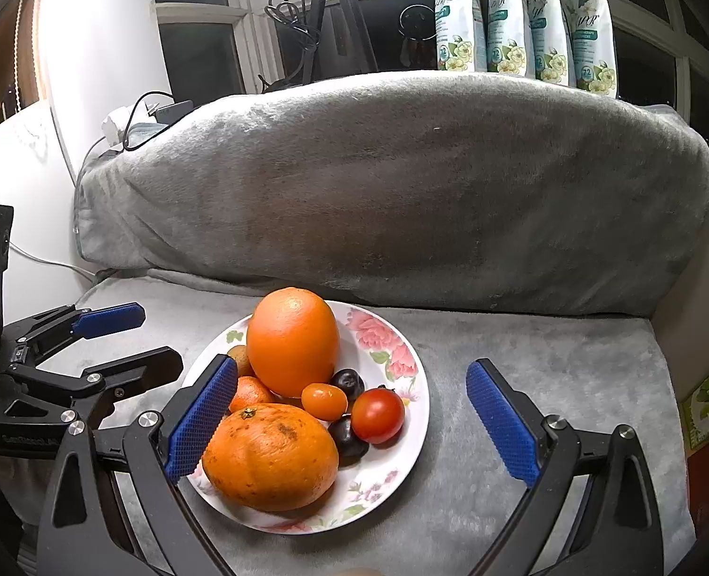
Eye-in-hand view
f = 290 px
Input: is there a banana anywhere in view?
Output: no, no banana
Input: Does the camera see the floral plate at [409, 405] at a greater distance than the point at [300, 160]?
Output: no
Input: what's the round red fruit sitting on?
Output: a white plate with pink flowers
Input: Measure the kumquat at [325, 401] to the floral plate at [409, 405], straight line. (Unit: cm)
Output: The distance is about 5.2 centimeters.
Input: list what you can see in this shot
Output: A floral plate of orange, red and dark fruit, grey plush fabric, black gripper arms with blue pads, a row of white-and-green packs, some cables and windows.
